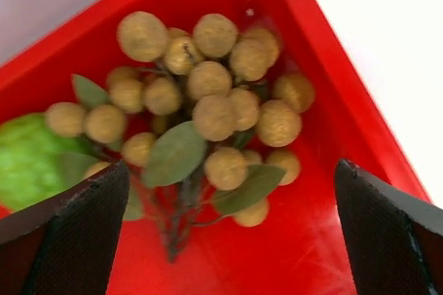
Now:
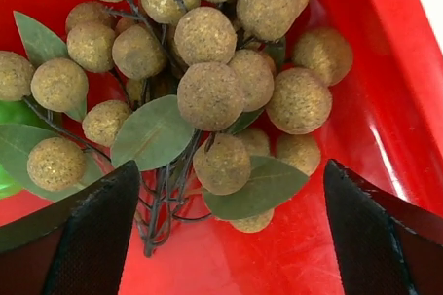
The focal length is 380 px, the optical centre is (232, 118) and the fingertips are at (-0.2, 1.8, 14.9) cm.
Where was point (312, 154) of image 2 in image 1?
[293, 163]
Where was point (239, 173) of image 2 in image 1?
[237, 171]
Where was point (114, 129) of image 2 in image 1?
[146, 152]
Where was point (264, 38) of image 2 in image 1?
[249, 79]
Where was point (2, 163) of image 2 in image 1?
[62, 183]
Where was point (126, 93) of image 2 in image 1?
[152, 129]
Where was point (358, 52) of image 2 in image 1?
[319, 88]
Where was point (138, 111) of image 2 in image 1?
[164, 135]
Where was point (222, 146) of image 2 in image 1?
[225, 153]
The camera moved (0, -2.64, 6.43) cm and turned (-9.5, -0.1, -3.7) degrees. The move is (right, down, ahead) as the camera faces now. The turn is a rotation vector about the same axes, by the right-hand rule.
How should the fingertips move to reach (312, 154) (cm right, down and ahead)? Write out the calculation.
Match in image 1: (293, 163)
Lens distortion: small
Corrected for the turn = (293, 163) rotated by (9.5, 0.1, 3.7) degrees = (292, 104)
Shift in y = 104 - 154 = -50 px
Pixels from centre = 104 - 118 = -14 px
Depth = (focal length * move down - pixels from centre * move ahead) / shift = (380 * (-2.64) - (-14) * 6.43) / (-50) = (-1003.2 - (-90.02)) / (-50) = -913.18 / (-50) = 18.3 cm
Right of the camera = (x - centre x) * depth / focal length = (312 - 232) * 18.3 / 380 = 3.9 cm
Down from the camera = (y - centre y) * depth / focal length = (154 - 118) * 18.3 / 380 = 1.7 cm
From the fingertips = (right, down, depth) - fingertips = (3.9, 1.7, 18.3) - (-0.2, 1.8, 14.9) = (4.1, -0.1, 3.4) cm
Between the fingers? no
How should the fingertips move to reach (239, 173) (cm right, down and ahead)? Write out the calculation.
Match in image 1: (237, 171)
Lens distortion: small
Corrected for the turn = (237, 171) rotated by (9.5, 0.1, 3.7) degrees = (236, 108)
Shift in y = 108 - 173 = -65 px
Pixels from centre = 108 - 118 = -10 px
Depth = (focal length * move down - pixels from centre * move ahead) / shift = (380 * (-2.64) - (-10) * 6.43) / (-65) = (-1003.2 - (-64.3)) / (-65) = -938.9 / (-65) = 14.4 cm
Right of the camera = (x - centre x) * depth / focal length = (239 - 232) * 14.4 / 380 = 0.3 cm
Down from the camera = (y - centre y) * depth / focal length = (173 - 118) * 14.4 / 380 = 2.1 cm
From the fingertips = (right, down, depth) - fingertips = (0.3, 2.1, 14.4) - (-0.2, 1.8, 14.9) = (0.5, 0.3, -0.5) cm
Between the fingers? yes
